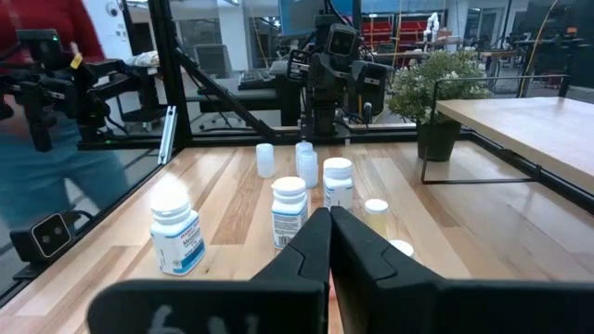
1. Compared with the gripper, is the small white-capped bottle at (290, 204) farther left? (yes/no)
yes
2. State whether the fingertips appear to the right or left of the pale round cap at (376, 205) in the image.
left
